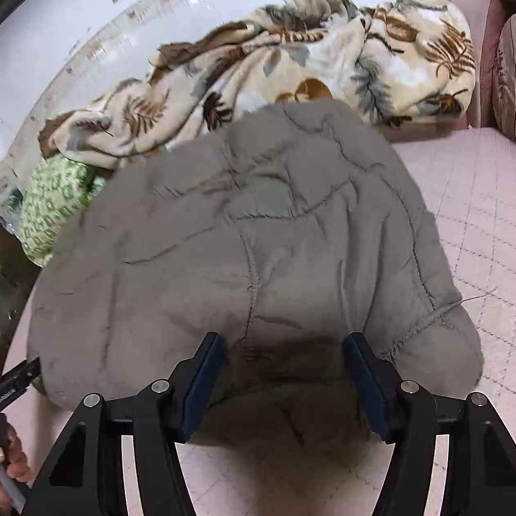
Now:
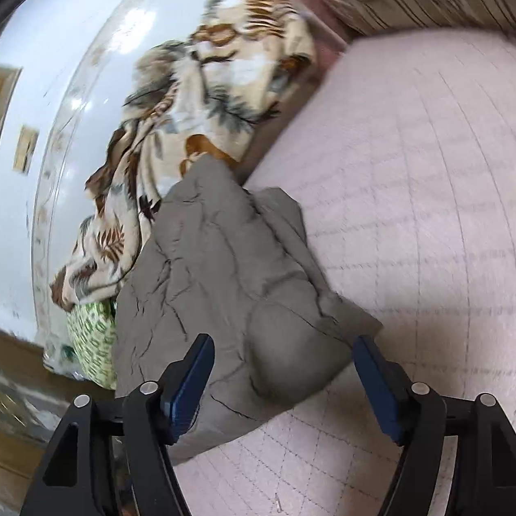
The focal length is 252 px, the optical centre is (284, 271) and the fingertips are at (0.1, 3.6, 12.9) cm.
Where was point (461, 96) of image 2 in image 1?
out of view
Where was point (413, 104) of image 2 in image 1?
out of view
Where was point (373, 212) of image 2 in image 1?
[486, 278]
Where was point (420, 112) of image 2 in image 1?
out of view
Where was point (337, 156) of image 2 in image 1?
[459, 207]
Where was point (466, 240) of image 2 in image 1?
out of view
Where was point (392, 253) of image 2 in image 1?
[492, 322]
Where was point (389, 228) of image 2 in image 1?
[495, 300]
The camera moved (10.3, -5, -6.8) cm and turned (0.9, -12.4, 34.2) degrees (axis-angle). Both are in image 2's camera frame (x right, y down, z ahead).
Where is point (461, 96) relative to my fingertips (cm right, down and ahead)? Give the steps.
Match in image 1: out of view, so can't triangulate
Estimated depth ~ 13.9 cm
Right of the camera ~ 15.9 cm
Down from the camera ~ -15.6 cm
From the fingertips = (right, down, depth) - fingertips = (15.9, -15.6, 13.9) - (0.1, 3.6, 12.9) = (15.8, -19.2, 1.0) cm
Would closing now pinch that exact spot? no
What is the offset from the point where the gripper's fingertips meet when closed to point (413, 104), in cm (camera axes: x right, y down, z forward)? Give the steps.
Match in image 1: out of view, so can't triangulate
Estimated depth ~ 18.3 cm
Right of the camera ~ 12.7 cm
Down from the camera ~ -16.5 cm
From the fingertips = (right, down, depth) - fingertips = (12.7, -16.5, 18.3) - (0.1, 3.6, 12.9) = (12.6, -20.1, 5.4) cm
Would closing now pinch that exact spot? no
